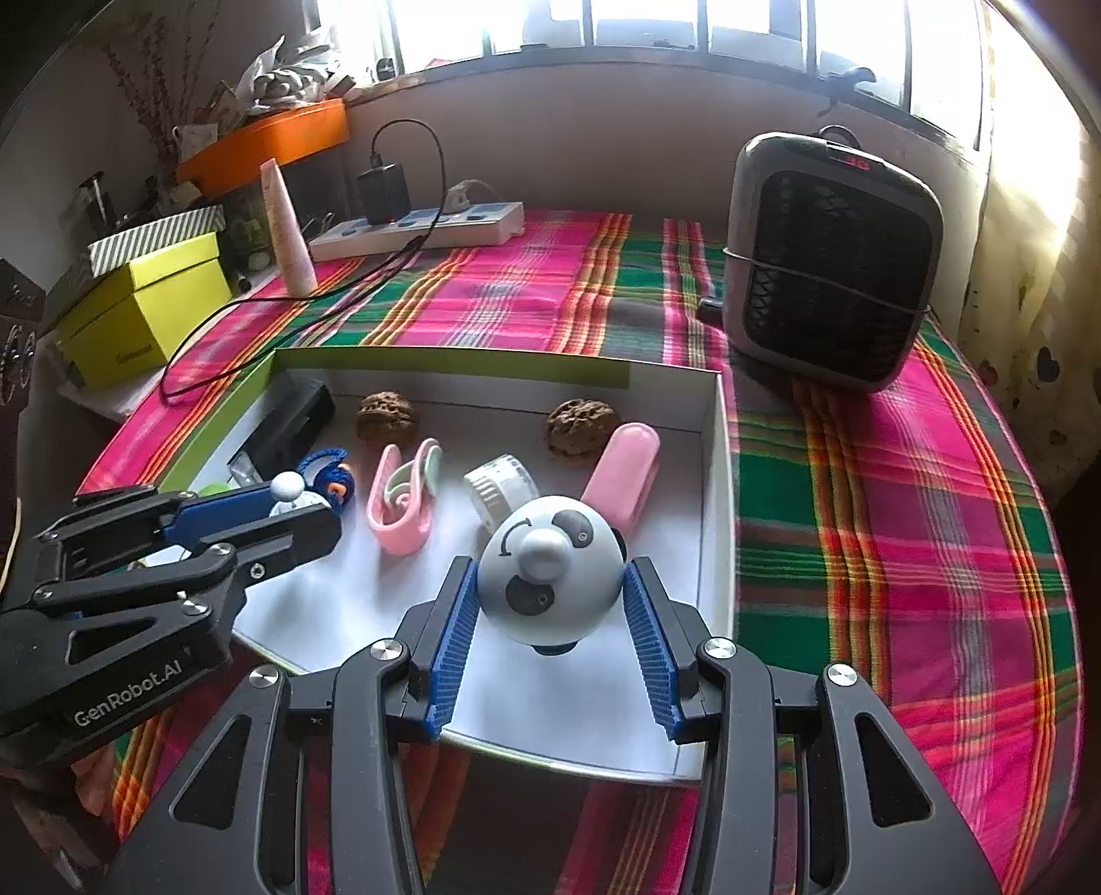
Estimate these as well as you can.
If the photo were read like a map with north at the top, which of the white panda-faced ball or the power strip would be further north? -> the power strip
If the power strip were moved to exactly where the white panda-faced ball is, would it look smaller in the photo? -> no
